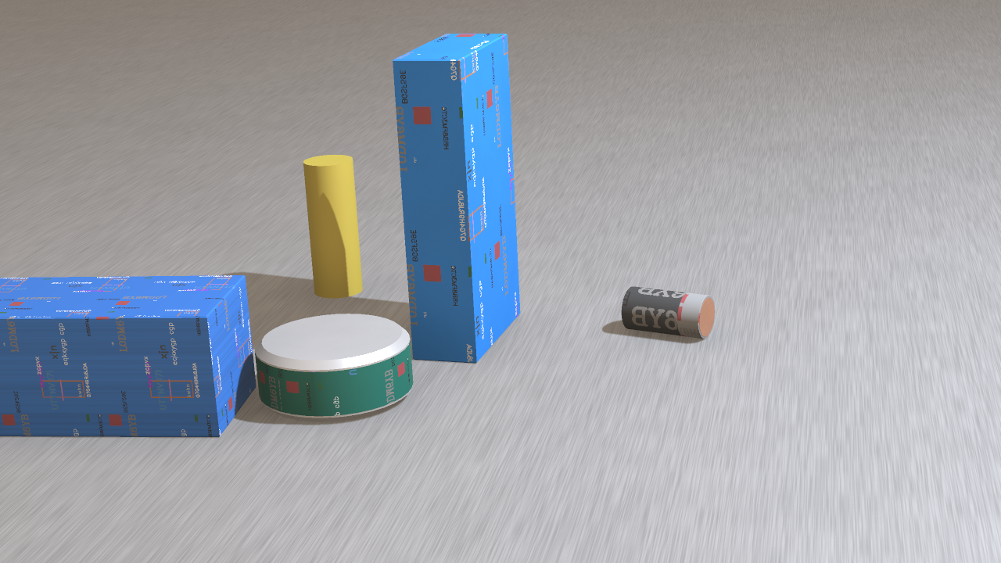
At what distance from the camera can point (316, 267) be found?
3.494 ft

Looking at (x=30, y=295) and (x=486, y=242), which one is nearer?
(x=30, y=295)

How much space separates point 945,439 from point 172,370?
393 mm

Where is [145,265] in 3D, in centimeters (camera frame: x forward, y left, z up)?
(116.2, 25.6, 1.2)

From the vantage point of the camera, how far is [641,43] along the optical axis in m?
2.011

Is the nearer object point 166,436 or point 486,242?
point 166,436

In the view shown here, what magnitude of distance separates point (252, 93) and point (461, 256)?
0.949 meters

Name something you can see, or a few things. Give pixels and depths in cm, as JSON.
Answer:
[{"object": "battery", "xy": [668, 312], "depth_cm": 95.0}, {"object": "can", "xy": [334, 367], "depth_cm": 84.5}]

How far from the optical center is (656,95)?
1.680m

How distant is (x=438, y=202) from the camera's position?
0.909 metres

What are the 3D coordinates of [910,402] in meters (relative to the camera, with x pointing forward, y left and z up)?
(0.845, -0.215, -0.063)

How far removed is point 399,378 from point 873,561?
292 millimetres

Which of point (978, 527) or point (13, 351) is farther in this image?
point (13, 351)

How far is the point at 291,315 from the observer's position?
103.5cm

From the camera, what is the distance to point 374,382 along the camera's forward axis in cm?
85.5

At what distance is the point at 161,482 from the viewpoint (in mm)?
792

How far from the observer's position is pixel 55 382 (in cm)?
84.6

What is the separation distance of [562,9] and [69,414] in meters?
1.589
